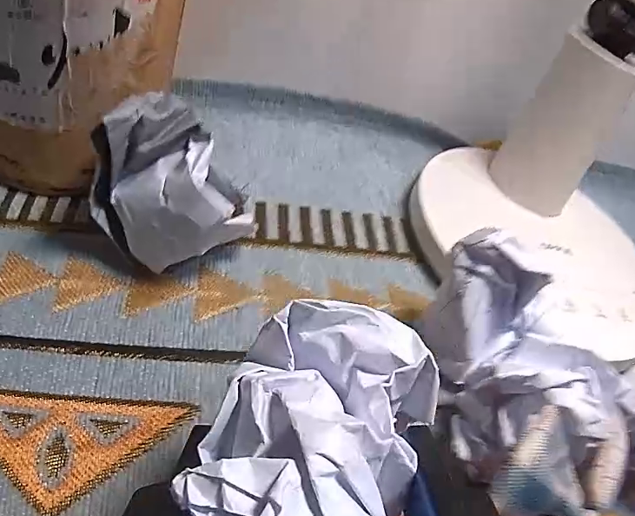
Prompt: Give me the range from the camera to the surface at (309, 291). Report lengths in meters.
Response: I'd estimate 0.22 meters.

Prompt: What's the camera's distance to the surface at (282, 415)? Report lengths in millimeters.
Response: 96 millimeters, roughly.

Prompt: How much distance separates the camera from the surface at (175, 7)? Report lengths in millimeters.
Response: Its depth is about 197 millimeters.

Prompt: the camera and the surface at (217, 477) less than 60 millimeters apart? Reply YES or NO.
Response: NO.

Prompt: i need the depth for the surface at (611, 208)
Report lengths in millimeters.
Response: It's 361 millimeters away.

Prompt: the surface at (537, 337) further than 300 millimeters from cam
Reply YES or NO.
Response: NO.

